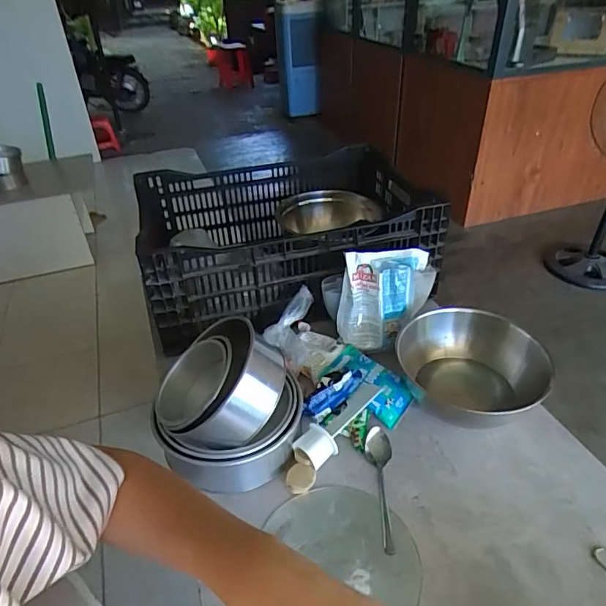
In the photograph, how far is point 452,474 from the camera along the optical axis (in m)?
0.71

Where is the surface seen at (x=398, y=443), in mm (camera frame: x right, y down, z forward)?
(152, 224, 751)

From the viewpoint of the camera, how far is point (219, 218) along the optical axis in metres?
1.19

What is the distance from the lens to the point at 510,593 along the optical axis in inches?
22.43

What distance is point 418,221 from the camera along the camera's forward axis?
92.9 cm

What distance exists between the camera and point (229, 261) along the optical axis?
2.817 feet

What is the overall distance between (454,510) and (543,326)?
63.75 inches

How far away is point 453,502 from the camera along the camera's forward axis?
664 mm

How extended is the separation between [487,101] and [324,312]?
2124 mm

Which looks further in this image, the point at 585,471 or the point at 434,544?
the point at 585,471

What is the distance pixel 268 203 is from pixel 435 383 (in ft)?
2.04

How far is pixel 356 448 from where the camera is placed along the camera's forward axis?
2.396ft

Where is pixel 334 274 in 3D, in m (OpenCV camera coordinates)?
(0.060, -0.055, 0.917)

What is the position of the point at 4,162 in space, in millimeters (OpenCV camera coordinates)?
(-1309, -614, 2067)

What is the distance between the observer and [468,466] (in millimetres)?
708

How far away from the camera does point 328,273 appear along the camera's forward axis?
91.8 centimetres

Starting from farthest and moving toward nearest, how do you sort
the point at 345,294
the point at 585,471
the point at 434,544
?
the point at 345,294 > the point at 585,471 > the point at 434,544

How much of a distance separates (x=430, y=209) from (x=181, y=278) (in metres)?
0.49

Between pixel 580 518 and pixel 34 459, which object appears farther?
pixel 580 518

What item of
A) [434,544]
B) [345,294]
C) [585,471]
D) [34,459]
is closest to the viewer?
[34,459]

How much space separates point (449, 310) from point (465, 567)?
41.4cm

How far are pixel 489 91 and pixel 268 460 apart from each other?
2.44m

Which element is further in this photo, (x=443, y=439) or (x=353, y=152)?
(x=353, y=152)
